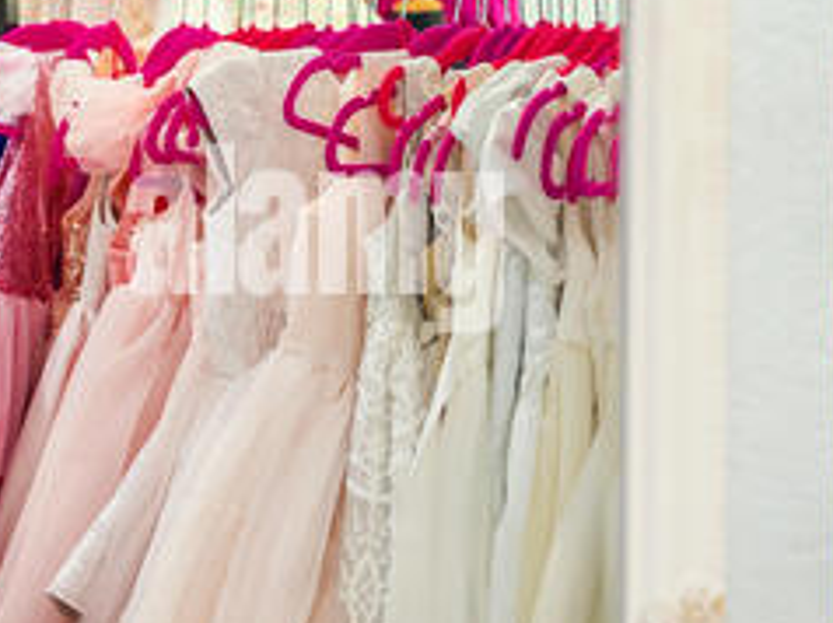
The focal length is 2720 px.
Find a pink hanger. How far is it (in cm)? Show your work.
Pixel: (554, 152)
Edge pixels: (547, 194), (579, 103)
Size in pixels = √((579 − 547)² + (194 − 103)²) = 96 px
Actual size ≈ 11.7 cm
Distance = focal length × actual size / size in pixels = 2720 × 11.7 / 96 = 331.5 cm
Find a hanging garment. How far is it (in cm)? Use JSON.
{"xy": [204, 369], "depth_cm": 354.9}
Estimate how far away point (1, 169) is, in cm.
384.2
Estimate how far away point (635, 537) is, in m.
2.97
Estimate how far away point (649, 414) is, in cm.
296.6
